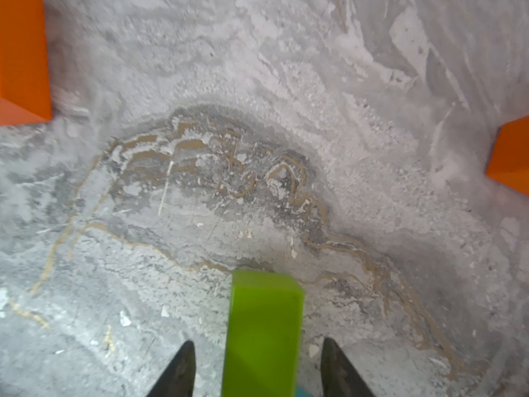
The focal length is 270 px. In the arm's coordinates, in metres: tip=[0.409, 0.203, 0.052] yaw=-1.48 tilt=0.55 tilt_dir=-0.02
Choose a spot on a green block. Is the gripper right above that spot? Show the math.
Green block: pixel (259, 384)
Going straight down, the gripper lands at: (261, 344)
Offset right in the picture: about -0.001 m
Offset up in the picture: about -0.014 m
Picture right, in the arm's axes = (cos(yaw), sin(yaw)) = (cos(-1.48), sin(-1.48)) = (0.091, -0.996)
Picture up, in the arm's axes = (-sin(yaw), cos(yaw)) = (0.996, 0.091)
Move = offset right * picture right + offset up * picture up = -0.001 * (0.091, -0.996) + (-0.014) * (0.996, 0.091) = (-0.014, 0.000) m
Target = tip + move = (0.409, 0.203) + (-0.014, 0.000) = (0.395, 0.203) m
Length of the move = sqrt((-0.014)^2 + 0.000^2) = 0.014 m
Lined up (within 0.02 m)? 0.014 < 0.02, so yes
